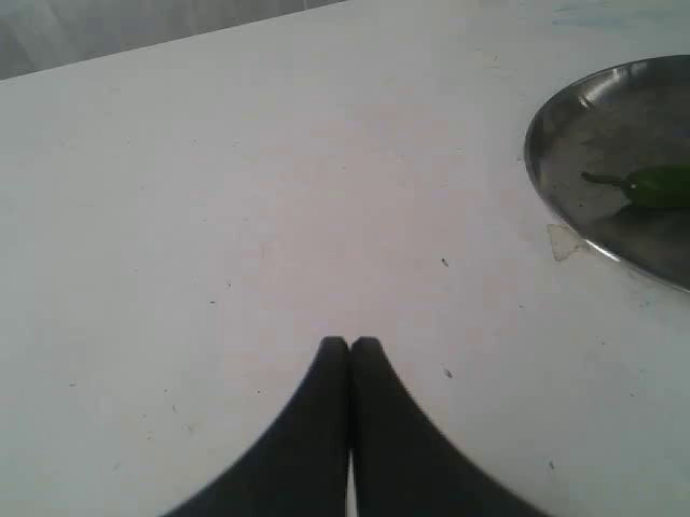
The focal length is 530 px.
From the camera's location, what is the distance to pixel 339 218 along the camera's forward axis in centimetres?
35.1

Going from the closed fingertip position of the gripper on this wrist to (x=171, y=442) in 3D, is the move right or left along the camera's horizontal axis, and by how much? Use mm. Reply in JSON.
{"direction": "left", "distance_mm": 79}

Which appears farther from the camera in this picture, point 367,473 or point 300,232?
point 300,232

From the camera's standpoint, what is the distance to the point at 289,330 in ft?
0.926

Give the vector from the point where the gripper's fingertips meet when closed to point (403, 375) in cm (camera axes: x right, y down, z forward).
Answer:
(2.6, 3.5, 13.1)

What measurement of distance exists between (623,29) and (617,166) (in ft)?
0.750

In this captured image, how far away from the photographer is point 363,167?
393 millimetres

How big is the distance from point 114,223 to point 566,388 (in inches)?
12.20

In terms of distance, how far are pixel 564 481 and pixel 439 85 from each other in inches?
13.85

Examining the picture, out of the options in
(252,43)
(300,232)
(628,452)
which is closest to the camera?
(628,452)

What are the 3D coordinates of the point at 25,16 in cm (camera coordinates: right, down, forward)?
(-43.2, -29.6, 72.5)

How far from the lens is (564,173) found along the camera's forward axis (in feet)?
1.129

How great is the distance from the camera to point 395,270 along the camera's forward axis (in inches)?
12.02

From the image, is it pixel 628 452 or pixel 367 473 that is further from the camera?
pixel 628 452

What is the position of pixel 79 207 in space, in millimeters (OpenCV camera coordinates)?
(-200, -21, 405)

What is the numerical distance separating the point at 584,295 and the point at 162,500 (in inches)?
8.61

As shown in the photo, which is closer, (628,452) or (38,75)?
(628,452)

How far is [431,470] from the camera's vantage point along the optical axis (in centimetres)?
6.9

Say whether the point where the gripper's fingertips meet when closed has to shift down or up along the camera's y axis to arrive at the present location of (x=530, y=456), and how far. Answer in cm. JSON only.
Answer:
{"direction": "down", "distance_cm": 5.6}

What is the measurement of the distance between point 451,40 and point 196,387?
0.437 meters

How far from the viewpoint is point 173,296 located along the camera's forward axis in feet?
1.033

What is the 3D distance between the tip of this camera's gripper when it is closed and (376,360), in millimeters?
18

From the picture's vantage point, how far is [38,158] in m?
0.476

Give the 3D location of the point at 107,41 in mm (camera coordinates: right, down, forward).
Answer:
(-333, -272, 754)

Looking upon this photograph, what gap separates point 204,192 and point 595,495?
0.308m

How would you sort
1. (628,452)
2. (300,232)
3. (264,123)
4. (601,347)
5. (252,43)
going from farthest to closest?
(252,43), (264,123), (300,232), (601,347), (628,452)

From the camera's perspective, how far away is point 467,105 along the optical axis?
438 mm
